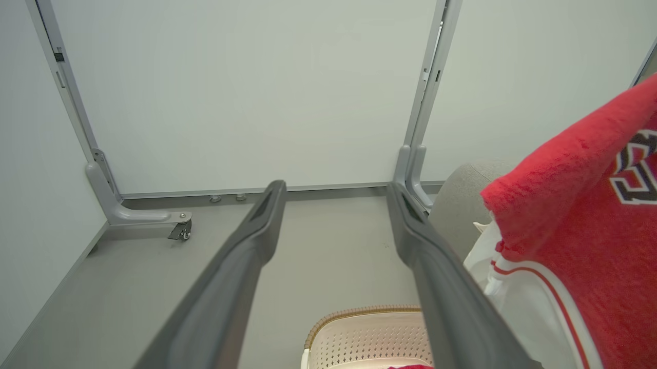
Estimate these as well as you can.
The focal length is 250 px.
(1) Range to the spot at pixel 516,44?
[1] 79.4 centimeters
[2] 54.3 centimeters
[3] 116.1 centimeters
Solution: [1] 79.4 centimeters
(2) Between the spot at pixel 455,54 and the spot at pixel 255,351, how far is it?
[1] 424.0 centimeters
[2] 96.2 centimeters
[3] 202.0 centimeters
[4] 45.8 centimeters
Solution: [2] 96.2 centimeters
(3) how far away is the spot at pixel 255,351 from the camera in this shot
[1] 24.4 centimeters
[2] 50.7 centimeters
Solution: [2] 50.7 centimeters
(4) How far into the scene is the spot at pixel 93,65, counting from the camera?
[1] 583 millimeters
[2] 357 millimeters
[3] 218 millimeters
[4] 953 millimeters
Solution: [1] 583 millimeters
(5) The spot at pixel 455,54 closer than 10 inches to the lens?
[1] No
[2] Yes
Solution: [1] No
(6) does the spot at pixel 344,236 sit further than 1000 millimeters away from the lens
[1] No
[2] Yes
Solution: [1] No
